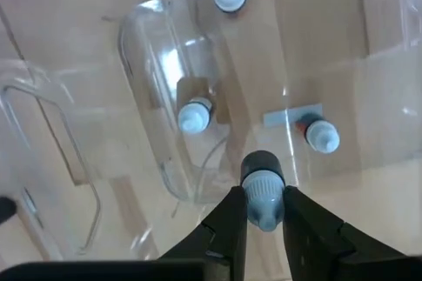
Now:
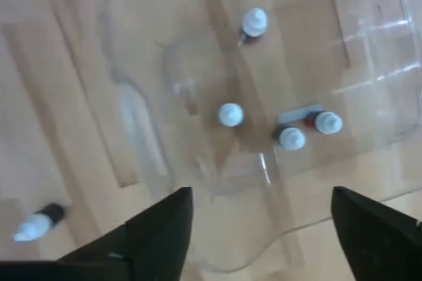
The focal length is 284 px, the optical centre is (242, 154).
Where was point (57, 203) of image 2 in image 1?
[8, 196]
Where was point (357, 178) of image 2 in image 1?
[360, 198]
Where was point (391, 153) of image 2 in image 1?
[409, 171]
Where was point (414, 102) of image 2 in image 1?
out of view
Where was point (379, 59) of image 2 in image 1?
[412, 46]
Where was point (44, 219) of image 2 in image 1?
out of view
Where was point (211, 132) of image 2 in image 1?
[178, 130]
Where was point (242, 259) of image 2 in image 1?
hidden
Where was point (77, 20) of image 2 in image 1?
out of view
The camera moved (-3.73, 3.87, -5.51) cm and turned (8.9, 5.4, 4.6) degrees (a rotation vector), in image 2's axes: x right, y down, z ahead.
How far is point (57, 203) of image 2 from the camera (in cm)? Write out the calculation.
In image 1: (8, 196)
Lens distortion: small
With the camera's turn undone = (8, 196) rotated by (-8.9, -5.4, -4.6) degrees = (-46, 271)
Shift in x = -46 − 57 = -103 px
Pixels from centre = -46 − 242 = -288 px
Depth = (focal length × move right − pixels from centre × move ahead) ÷ shift = (284 × (-3.73) − (-288) × (-5.51)) ÷ (-103) = (-1059.32 − 1586.88) ÷ (-103) = -2646.2 ÷ (-103) = 25.7 cm
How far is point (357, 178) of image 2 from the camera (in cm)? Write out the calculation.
In image 1: (360, 198)
Lens distortion: small
With the camera's turn undone = (360, 198) rotated by (-8.9, -5.4, -4.6) degrees = (338, 234)
Shift in y = 234 − 178 = 56 px
Pixels from centre = 234 − 154 = 80 px
Depth = (focal length × move down − pixels from centre × move ahead) ÷ shift = (284 × 3.87 − 80 × (-5.51)) ÷ 56 = (1099.08 − (-440.8)) ÷ 56 = 1539.88 ÷ 56 = 27.5 cm
